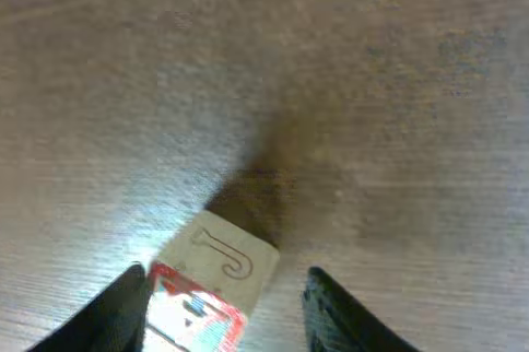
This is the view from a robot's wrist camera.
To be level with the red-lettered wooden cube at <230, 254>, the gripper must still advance 1.1cm.
